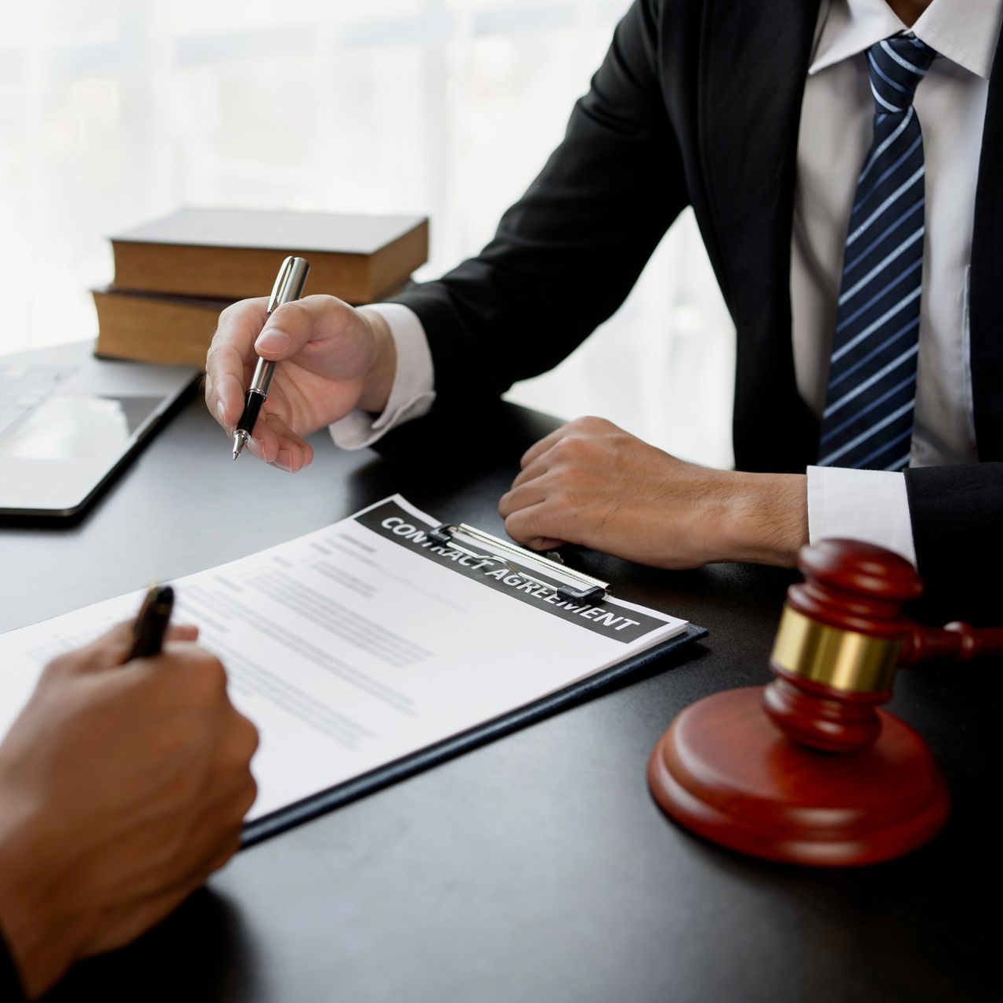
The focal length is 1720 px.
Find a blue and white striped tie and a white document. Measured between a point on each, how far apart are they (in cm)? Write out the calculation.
Blue and white striped tie: pixel (881, 276), depth ≈ 91.9 cm
White document: pixel (338, 646), depth ≈ 70.3 cm
Offset in the image plane ≈ 34.3 cm
Depth offset = 91.9 − 70.3 = 21.6 cm
Distance = √(offset in the image plane² + depth offset²) = √(34.3² + 21.6²) = 40.5 cm
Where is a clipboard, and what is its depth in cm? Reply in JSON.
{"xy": [405, 764], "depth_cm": 63.6}
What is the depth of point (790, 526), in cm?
76.4
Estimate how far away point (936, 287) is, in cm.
91.5
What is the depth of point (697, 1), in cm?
95.4
